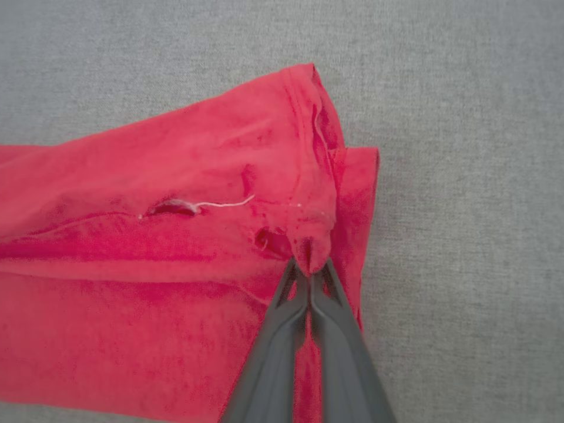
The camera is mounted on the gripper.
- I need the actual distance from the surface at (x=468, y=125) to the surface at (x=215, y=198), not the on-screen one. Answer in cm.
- 12.5 cm.
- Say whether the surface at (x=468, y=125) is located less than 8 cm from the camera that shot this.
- No.
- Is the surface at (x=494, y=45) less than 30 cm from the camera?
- Yes.
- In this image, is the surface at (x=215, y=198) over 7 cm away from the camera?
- Yes.
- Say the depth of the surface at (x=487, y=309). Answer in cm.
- 11.4 cm.
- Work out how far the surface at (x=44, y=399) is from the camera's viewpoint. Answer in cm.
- 13.5 cm.
